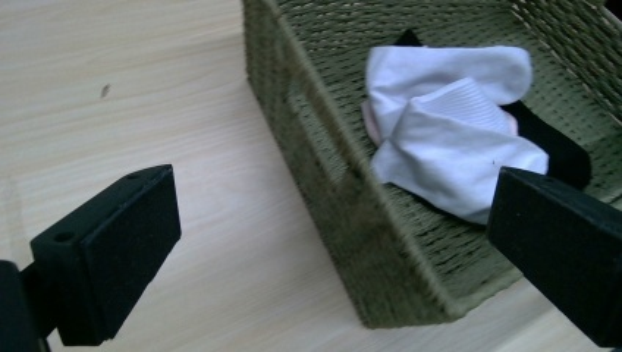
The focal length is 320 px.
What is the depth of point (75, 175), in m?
0.26
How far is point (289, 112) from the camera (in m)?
0.24
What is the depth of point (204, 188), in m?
0.27
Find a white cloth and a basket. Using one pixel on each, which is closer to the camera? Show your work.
White cloth: pixel (439, 90), depth ~ 27.1 cm
Basket: pixel (421, 267), depth ~ 14.0 cm
Depths: 14.0 < 27.1
Answer: basket
